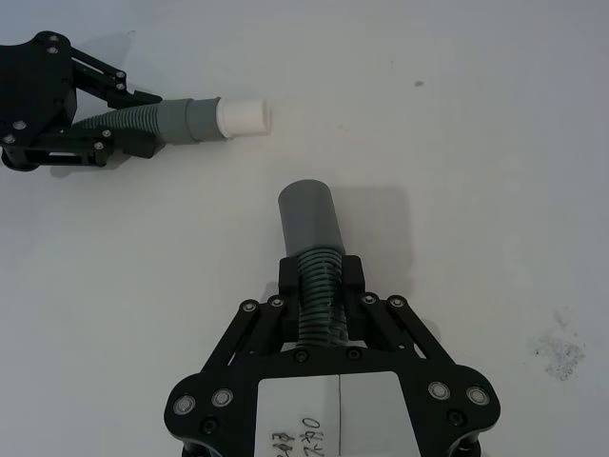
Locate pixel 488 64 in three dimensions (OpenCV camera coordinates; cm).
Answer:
(10.7, -9.7, 21.8)

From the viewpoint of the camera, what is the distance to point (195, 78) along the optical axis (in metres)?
0.252

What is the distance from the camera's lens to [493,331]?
6.09 inches

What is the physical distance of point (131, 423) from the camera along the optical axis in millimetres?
161

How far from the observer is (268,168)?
210mm

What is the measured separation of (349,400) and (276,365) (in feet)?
0.080

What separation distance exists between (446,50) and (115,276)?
23.2 centimetres

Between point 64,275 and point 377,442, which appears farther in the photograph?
point 64,275

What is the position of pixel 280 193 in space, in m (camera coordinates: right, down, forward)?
(-0.013, -0.017, 0.188)

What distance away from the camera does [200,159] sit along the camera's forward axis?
0.220 meters

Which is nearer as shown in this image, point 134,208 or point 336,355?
point 336,355

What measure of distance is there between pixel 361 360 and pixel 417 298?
0.208 ft

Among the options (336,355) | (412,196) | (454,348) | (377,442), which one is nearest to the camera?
(377,442)

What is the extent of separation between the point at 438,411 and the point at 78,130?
0.212 metres

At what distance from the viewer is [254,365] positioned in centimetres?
11.2

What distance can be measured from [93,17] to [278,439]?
35.5cm

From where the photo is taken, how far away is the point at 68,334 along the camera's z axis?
0.605 ft

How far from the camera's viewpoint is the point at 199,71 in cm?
25.5

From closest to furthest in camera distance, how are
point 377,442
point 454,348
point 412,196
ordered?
point 377,442 → point 454,348 → point 412,196

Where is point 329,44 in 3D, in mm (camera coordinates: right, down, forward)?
(15, -122, 247)

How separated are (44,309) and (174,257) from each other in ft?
0.241

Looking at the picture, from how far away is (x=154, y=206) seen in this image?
21.1 cm

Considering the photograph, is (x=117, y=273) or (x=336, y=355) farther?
(x=117, y=273)
